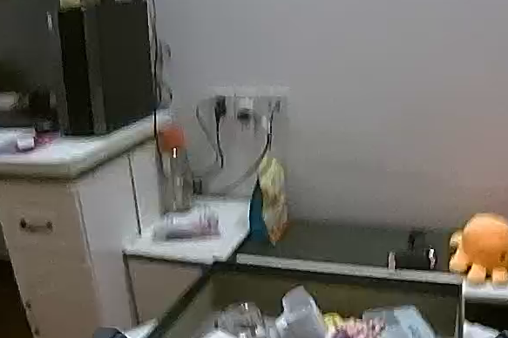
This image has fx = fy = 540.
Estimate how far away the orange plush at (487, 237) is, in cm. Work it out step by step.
True size: about 15.5 cm
Opposite edges: (486, 277), (488, 214)
Apparent size = sqrt((488 - 486)^2 + (277 - 214)^2) = 63 px
Depth = focal length * true size / apparent size = 540 * 15.5 / 63 = 132.9 cm
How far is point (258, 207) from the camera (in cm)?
146.5
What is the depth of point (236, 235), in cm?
145.6
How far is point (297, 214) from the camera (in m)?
1.664
